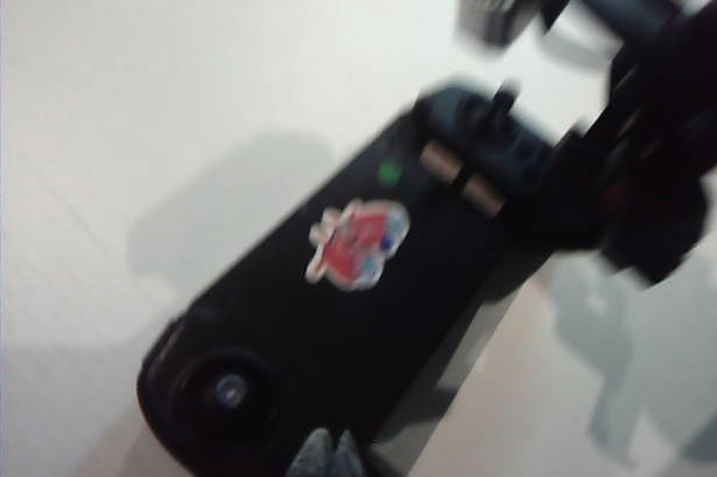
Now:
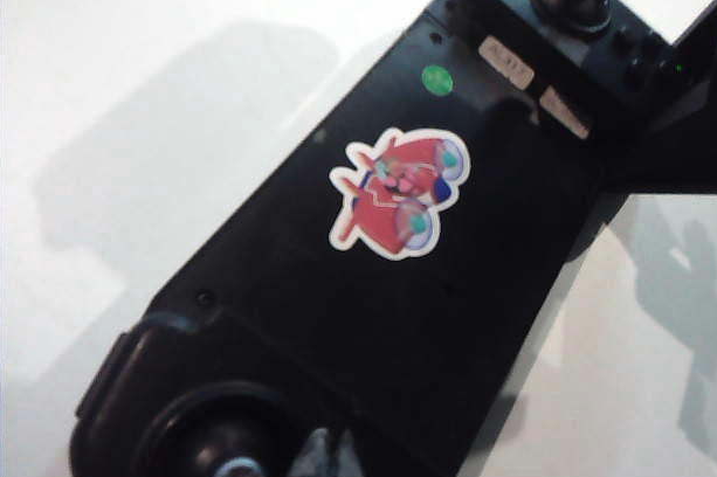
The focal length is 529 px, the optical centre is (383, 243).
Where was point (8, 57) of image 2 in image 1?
[117, 155]
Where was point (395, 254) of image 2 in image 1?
[350, 282]
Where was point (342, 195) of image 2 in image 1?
[316, 245]
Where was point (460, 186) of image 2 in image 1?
[399, 242]
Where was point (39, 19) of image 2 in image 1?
[136, 131]
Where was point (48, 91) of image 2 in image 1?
[140, 176]
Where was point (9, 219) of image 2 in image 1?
[111, 254]
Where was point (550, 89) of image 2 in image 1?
[471, 179]
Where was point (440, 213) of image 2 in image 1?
[384, 257]
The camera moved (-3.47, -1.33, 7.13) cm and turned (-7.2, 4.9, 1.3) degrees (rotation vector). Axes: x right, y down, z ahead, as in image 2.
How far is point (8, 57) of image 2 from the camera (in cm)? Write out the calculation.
In image 1: (117, 155)
Lens distortion: small
Without the rotation = (117, 155) rotated by (7.2, -4.9, -1.3) degrees = (46, 86)
Parallax in x = 46 - 8 = 38 px
Pixels from centre = 46 - 383 = -337 px
Depth = (focal length · move right - pixels from centre · move ahead) / parallax = (529 · (-3.47) - (-337) · 7.13) / 38 = (-1835.63 - (-2402.81)) / 38 = 567.18 / 38 = 14.9 cm
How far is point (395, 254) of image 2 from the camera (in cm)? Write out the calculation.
In image 1: (350, 282)
Lens distortion: small
Without the rotation = (350, 282) rotated by (7.2, -4.9, -1.3) degrees = (304, 217)
Parallax in x = 304 - 395 = -91 px
Pixels from centre = 304 - 383 = -79 px
Depth = (focal length · move right - pixels from centre · move ahead) / parallax = (529 · (-3.47) - (-79) · 7.13) / (-91) = (-1835.63 - (-563.27)) / (-91) = -1272.36 / (-91) = 14.0 cm
